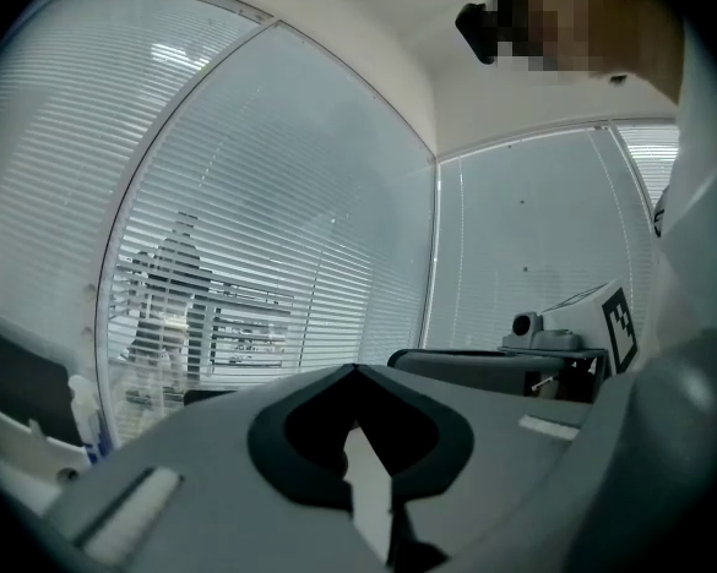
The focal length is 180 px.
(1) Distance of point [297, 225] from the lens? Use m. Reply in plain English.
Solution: Point [297, 225] lies at roughly 0.474 m from the camera.
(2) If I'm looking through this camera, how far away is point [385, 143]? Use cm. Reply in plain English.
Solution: Along the camera's viewing axis, point [385, 143] is 69.5 cm out.
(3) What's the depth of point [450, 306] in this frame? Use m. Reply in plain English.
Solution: Relative to the camera, point [450, 306] sits at a depth of 0.895 m.
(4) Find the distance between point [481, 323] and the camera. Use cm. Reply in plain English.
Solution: The distance between the lens and point [481, 323] is 77.4 cm.
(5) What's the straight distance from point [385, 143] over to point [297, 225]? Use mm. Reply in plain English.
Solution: The Euclidean distance from point [385, 143] to point [297, 225] measures 598 mm.
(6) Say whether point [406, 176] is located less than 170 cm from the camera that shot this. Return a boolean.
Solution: true
